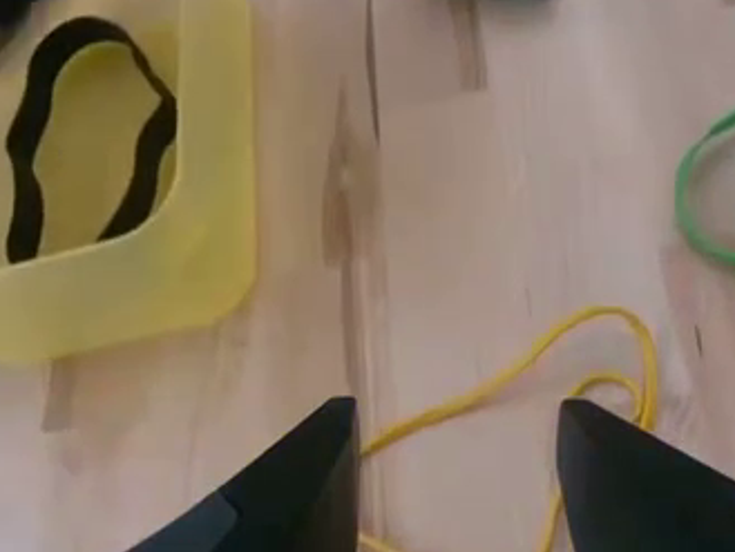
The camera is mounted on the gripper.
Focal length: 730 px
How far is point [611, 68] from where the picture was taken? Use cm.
26.1 centimetres
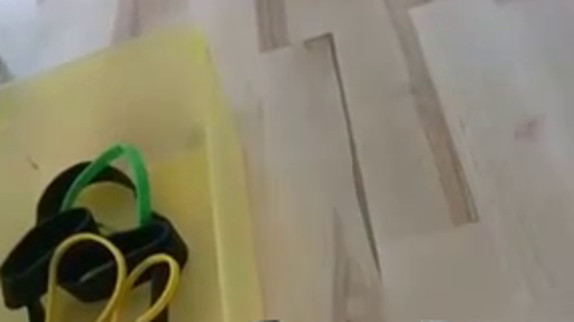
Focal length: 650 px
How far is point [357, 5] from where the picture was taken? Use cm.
39.0 centimetres
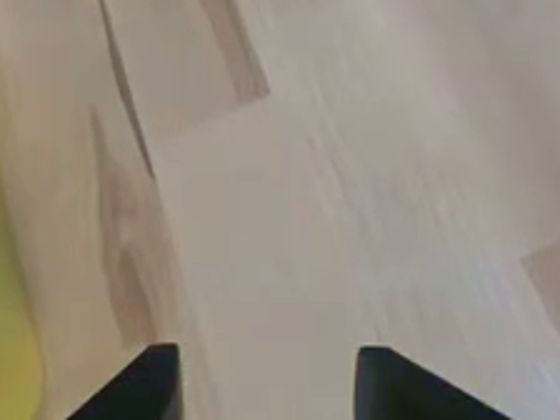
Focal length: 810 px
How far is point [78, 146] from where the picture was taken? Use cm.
26.7 centimetres
